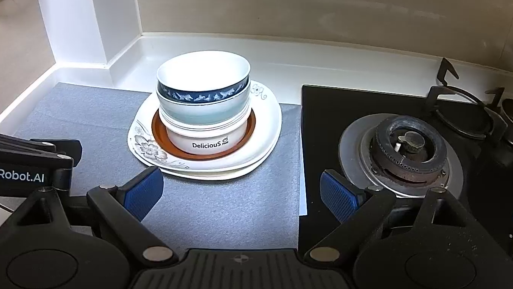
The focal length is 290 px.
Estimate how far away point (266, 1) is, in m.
0.519
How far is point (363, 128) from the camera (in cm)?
41.1
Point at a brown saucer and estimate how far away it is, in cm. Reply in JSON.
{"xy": [165, 144], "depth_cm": 36.7}
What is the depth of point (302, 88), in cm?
50.6
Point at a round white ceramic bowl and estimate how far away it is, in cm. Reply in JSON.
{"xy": [203, 113], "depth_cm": 31.3}
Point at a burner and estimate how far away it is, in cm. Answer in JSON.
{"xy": [397, 153], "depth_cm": 32.3}
